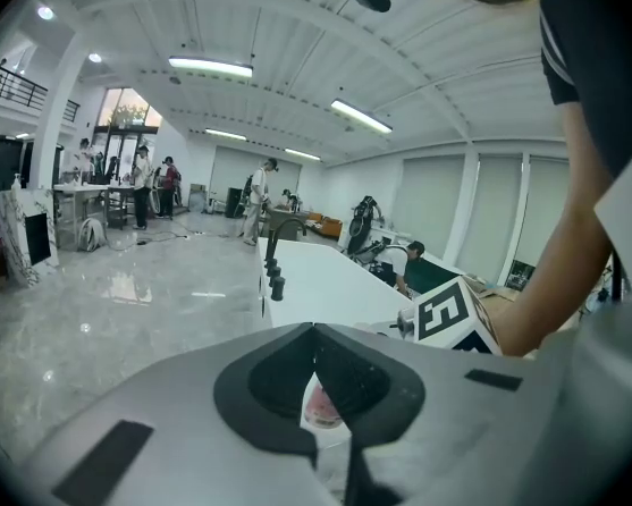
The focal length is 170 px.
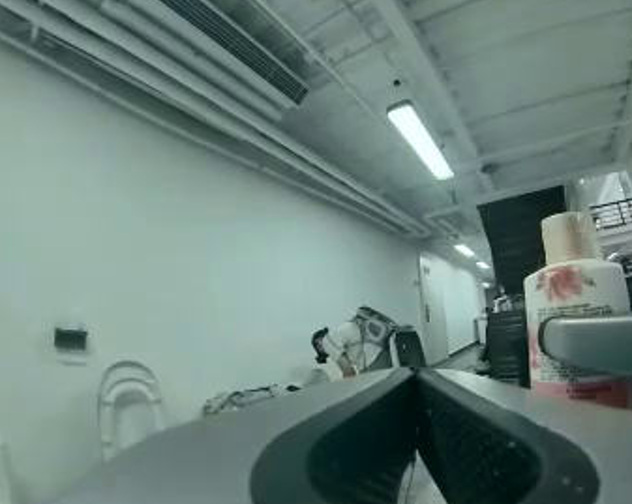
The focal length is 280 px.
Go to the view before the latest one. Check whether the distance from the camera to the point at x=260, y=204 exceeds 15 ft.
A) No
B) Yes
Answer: A
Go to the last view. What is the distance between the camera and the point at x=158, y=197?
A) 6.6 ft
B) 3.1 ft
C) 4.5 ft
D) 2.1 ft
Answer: A
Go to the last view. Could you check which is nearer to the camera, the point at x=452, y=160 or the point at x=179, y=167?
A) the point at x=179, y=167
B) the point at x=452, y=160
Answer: A
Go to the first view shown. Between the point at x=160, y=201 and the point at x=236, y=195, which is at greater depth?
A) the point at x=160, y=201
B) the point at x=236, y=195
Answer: B
